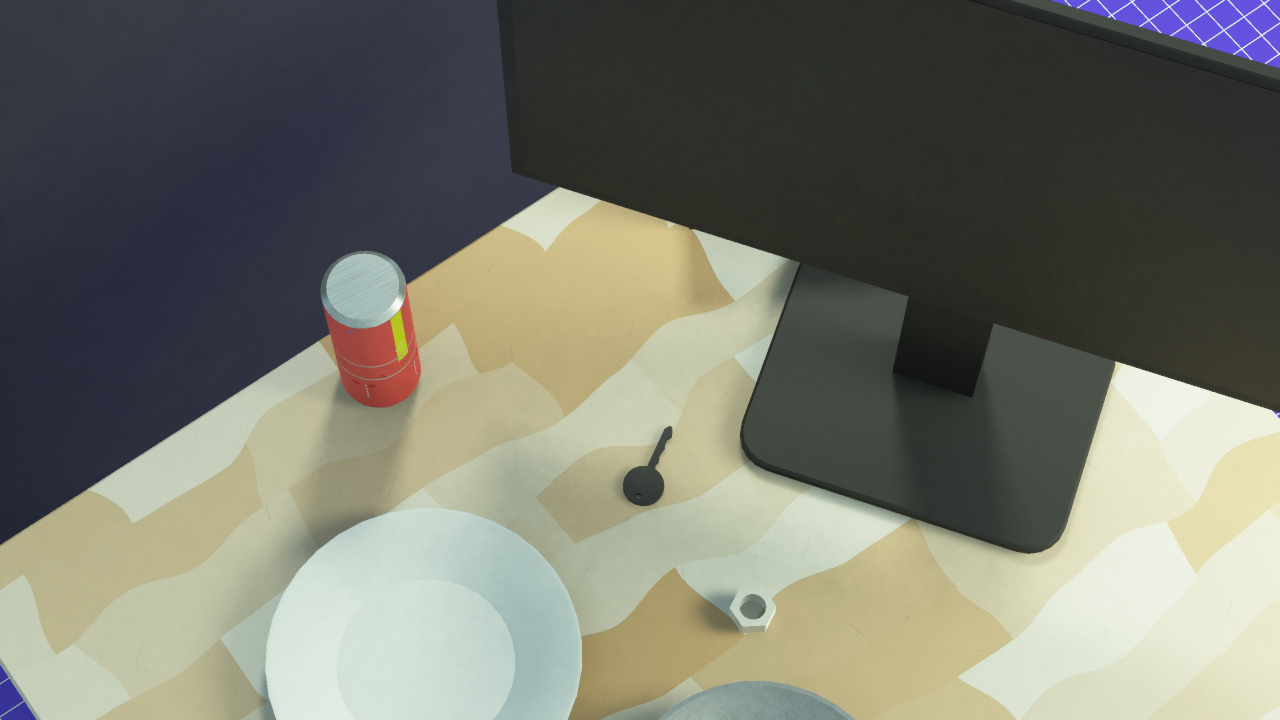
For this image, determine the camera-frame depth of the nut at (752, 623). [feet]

Approximately 5.6 ft

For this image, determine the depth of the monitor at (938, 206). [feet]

Approximately 5.1 ft

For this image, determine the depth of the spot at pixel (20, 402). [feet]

Approximately 7.5 ft

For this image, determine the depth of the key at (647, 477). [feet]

Approximately 5.8 ft

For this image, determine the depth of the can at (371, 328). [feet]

Approximately 5.5 ft

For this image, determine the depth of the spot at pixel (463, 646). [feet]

Approximately 5.6 ft

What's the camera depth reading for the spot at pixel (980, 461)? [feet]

Approximately 5.8 ft

